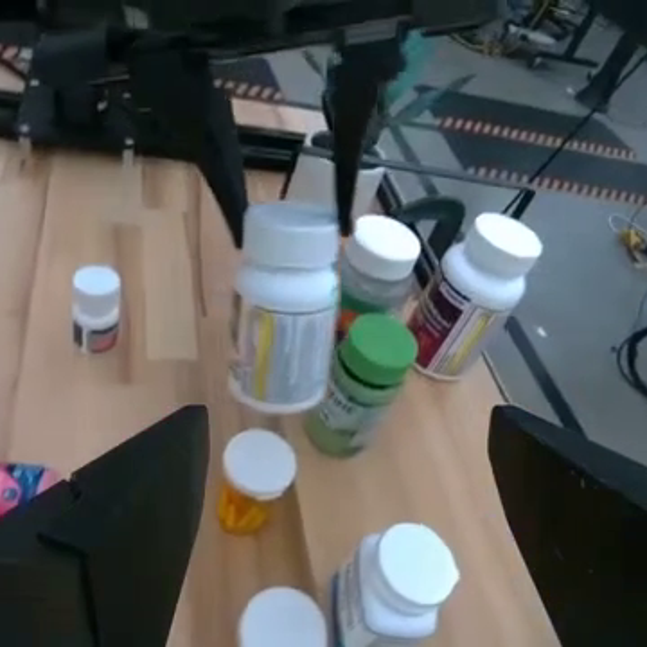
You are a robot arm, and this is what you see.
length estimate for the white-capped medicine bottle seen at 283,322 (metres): 0.101
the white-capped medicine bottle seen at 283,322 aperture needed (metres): 0.046
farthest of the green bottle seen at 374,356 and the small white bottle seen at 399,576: green bottle
